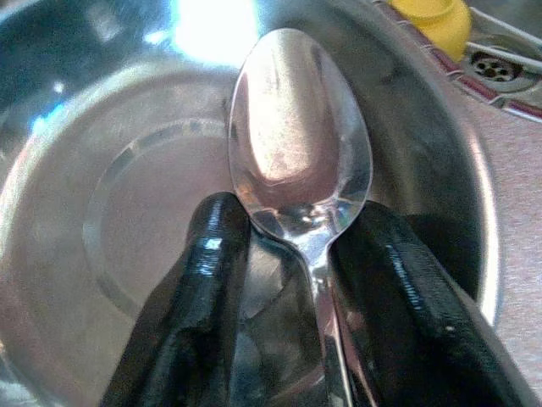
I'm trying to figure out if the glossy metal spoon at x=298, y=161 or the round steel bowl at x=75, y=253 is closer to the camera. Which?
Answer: The glossy metal spoon is closer.
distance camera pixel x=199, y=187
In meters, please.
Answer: Roughly 0.128 m.
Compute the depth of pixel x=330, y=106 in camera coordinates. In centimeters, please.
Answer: Its depth is about 10.3 cm.
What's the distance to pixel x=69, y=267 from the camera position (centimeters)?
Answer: Approximately 12.1 cm.
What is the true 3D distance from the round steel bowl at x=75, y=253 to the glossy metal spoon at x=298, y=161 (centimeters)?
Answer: Roughly 8.8 cm.
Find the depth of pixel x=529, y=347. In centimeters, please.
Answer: Depth: 9.8 cm.
